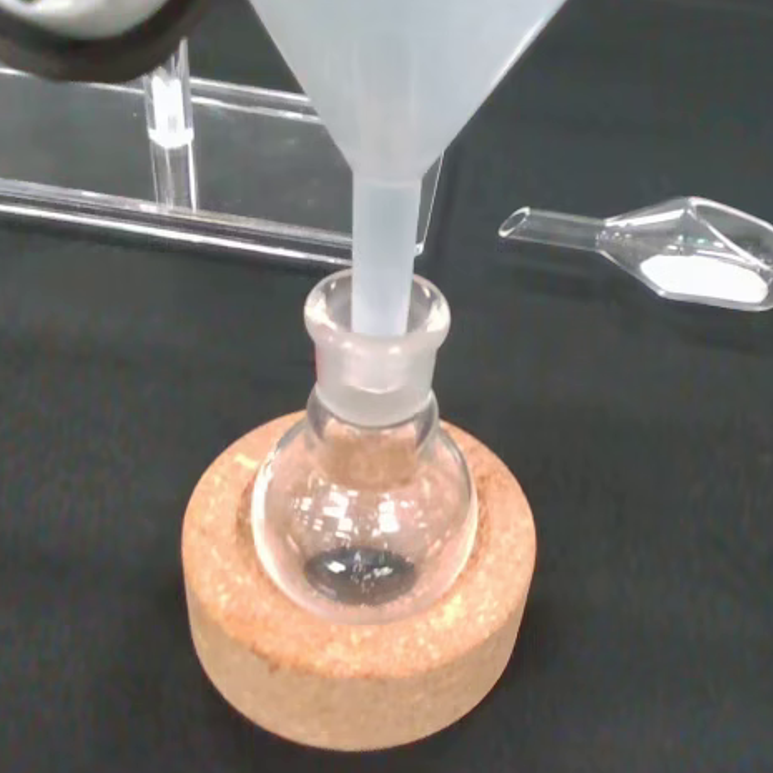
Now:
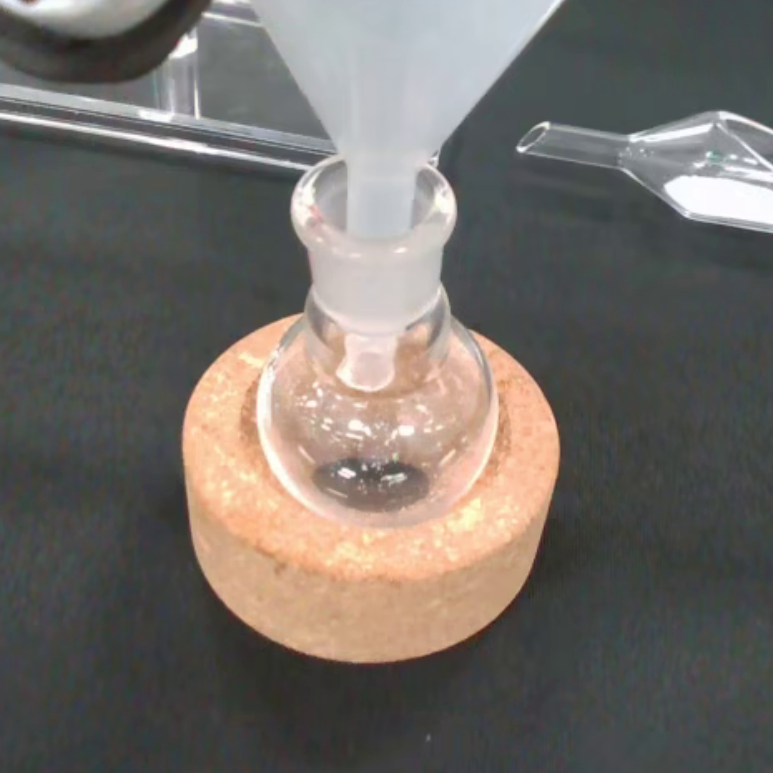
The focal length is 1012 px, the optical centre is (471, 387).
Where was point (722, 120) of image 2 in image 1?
[692, 206]
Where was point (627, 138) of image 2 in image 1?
[603, 223]
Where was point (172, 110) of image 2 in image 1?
[169, 202]
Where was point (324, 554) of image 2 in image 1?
[315, 655]
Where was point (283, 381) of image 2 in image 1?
[279, 483]
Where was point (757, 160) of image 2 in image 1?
[725, 244]
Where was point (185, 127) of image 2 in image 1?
[182, 218]
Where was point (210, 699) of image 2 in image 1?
out of view
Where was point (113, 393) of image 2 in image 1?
[116, 486]
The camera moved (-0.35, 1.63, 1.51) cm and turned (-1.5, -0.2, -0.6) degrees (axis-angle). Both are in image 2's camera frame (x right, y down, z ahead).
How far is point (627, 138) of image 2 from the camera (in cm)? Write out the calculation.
Match in image 1: (603, 223)
Lens distortion: small
Without the rotation = (603, 223) rotated by (1.5, 0.2, 0.6) degrees = (609, 197)
Disparity in y = 197 - 138 = 59 px
Pixels from centre = 197 - 387 = -190 px
Depth = (focal length × move down - pixels from centre × move ahead) / disparity = (1012 × 1.63 - (-190) × 1.51) / 59 = (1649.56 - (-286.9)) / 59 = 1936.46 / 59 = 32.8 cm
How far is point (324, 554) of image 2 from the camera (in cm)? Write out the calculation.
Match in image 1: (315, 655)
Lens distortion: small
Without the rotation = (315, 655) rotated by (1.5, 0.2, 0.6) degrees = (317, 625)
Disparity in y = 625 - 554 = 71 px
Pixels from centre = 625 - 387 = 238 px
Depth = (focal length × move down - pixels from centre × move ahead) / disparity = (1012 × 1.63 - 238 × 1.51) / 71 = (1649.56 - 359.38) / 71 = 1290.18 / 71 = 18.2 cm
